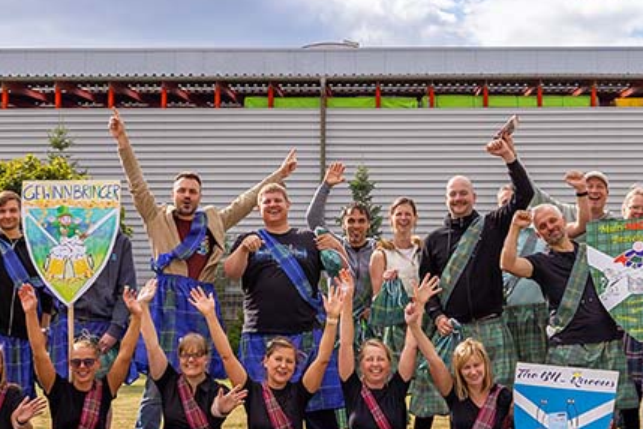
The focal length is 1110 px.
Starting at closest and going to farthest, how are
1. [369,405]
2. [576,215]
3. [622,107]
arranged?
1. [369,405]
2. [576,215]
3. [622,107]

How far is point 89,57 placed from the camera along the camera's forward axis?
32.4 metres

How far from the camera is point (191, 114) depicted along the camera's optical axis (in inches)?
1194

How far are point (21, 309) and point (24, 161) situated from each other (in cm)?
1912

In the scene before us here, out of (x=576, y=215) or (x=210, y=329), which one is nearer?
(x=210, y=329)

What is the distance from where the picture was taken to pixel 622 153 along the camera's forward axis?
29.5m

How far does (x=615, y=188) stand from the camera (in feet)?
96.4

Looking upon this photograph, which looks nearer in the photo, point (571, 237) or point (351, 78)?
point (571, 237)

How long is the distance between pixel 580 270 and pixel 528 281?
1.61 ft

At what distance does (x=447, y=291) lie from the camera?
7.44m

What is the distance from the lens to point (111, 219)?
25.8 ft

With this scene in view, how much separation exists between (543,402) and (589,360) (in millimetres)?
600

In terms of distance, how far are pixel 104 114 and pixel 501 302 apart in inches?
977

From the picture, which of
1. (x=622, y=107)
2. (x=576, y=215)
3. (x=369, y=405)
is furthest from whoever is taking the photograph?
(x=622, y=107)

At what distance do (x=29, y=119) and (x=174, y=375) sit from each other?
24907 millimetres

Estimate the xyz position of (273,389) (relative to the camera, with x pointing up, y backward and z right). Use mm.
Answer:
(-1103, -6962, -302)

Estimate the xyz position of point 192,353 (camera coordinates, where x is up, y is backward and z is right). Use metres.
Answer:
(-0.88, -7.02, -0.81)

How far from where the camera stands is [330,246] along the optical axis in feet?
25.2

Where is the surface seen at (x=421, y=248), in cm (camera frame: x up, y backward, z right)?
(-24, -772, 70)

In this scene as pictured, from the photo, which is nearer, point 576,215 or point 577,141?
point 576,215

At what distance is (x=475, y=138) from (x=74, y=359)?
23.7 meters

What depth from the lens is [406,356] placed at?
6.91m

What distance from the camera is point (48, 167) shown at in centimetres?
2547
